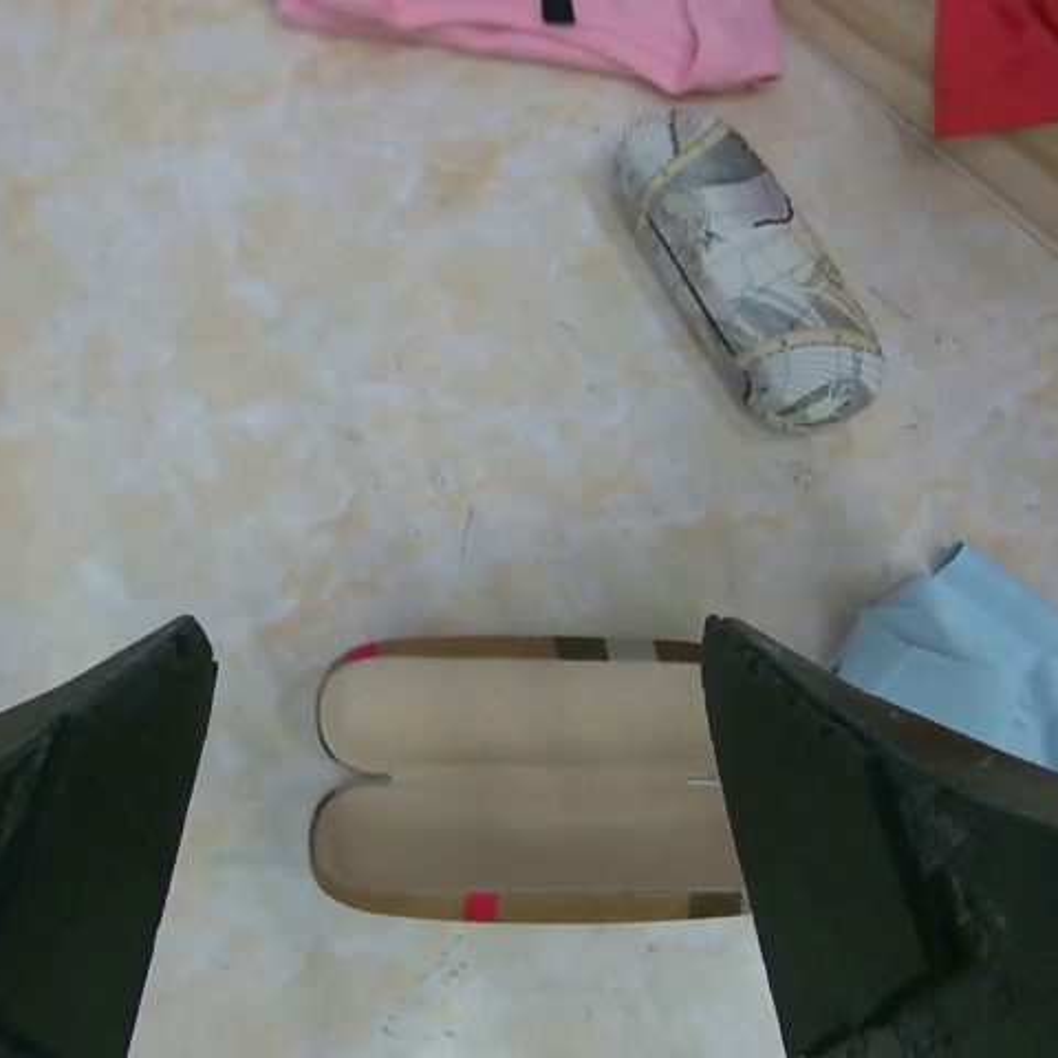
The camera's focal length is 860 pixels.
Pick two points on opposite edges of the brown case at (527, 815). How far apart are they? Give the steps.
Actual size ≈ 8.4 cm
Endpoints: (527, 638), (527, 920)
Apparent size = 920 - 638 = 282 px
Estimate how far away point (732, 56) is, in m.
0.403
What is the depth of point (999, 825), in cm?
6.6
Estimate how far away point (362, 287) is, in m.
0.374
